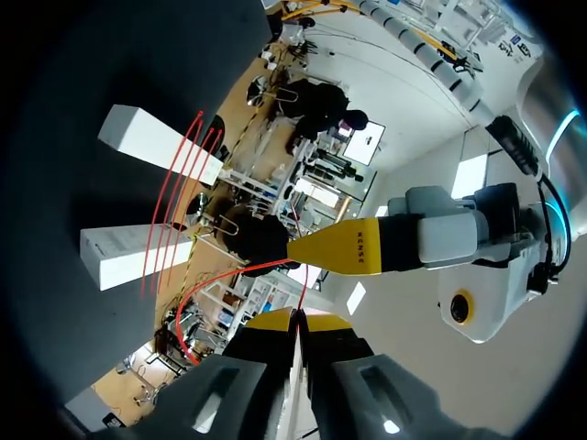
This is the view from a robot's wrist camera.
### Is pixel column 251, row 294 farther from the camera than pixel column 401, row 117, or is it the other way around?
pixel column 251, row 294

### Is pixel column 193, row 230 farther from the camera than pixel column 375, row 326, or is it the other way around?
pixel column 375, row 326

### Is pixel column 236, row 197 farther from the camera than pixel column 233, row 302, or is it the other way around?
pixel column 233, row 302

